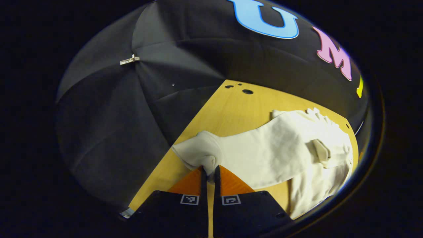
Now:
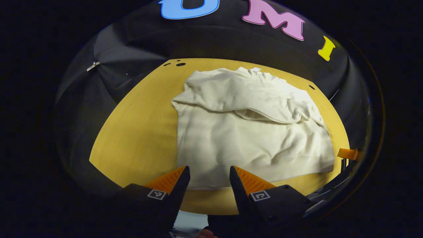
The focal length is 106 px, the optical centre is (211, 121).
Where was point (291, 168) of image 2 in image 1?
out of view
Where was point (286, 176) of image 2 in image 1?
out of view
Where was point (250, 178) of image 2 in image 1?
on the gripper
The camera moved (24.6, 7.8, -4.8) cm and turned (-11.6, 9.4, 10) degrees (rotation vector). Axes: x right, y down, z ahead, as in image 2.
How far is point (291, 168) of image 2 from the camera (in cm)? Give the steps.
Same point in image 1: out of view, so can't triangulate
Depth by eye ≈ 14.8 cm
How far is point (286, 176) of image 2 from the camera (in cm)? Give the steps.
Same point in image 1: out of view, so can't triangulate
Depth by eye ≈ 14.1 cm
